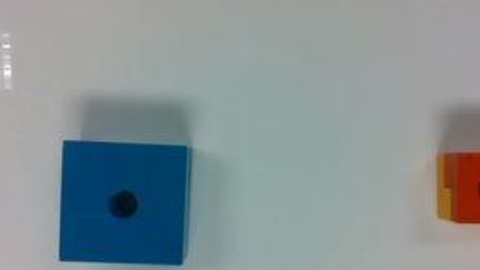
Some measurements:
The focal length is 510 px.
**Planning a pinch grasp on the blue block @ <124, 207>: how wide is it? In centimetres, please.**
About 7.1 centimetres

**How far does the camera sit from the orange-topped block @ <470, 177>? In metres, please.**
About 0.290 metres

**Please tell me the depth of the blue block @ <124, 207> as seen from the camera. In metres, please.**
About 0.310 metres

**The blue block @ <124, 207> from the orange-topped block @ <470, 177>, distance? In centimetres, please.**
About 20.2 centimetres

